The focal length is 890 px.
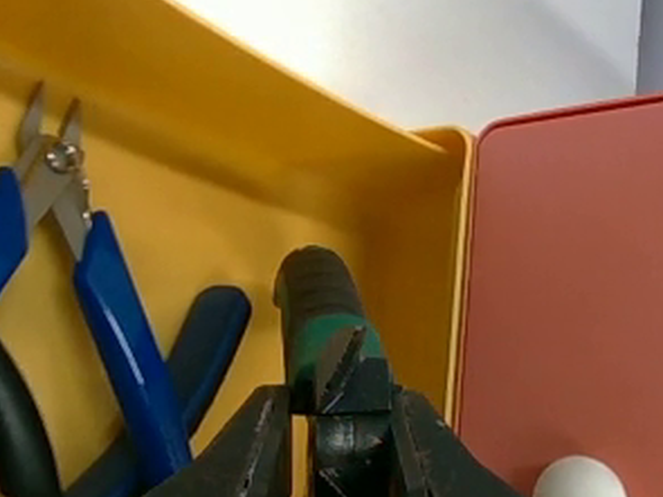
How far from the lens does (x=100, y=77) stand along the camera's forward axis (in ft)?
0.696

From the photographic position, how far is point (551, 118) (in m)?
0.218

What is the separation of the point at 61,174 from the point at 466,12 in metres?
0.227

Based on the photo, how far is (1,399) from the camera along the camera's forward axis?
0.597 feet

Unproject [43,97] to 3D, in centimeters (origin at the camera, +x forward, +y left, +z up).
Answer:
(21.2, 6.8, 3.6)

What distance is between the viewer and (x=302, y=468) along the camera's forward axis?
5.25 inches

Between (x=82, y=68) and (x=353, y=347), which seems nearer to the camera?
(x=353, y=347)

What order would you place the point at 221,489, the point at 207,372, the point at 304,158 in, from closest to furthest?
the point at 221,489 < the point at 207,372 < the point at 304,158

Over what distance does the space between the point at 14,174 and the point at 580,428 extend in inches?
5.44

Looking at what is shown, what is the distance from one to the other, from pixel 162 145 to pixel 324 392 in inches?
4.99

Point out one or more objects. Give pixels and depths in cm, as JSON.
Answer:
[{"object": "cutters", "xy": [318, 300], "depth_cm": 16.5}]

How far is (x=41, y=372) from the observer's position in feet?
0.689

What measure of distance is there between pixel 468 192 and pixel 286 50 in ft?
0.307

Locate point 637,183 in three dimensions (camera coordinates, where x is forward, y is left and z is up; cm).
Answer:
(20.1, -6.9, 1.5)

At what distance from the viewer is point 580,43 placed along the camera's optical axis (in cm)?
48.0

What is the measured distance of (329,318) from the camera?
15.7 cm

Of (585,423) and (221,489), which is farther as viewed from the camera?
(585,423)

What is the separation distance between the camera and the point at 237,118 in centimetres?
22.9
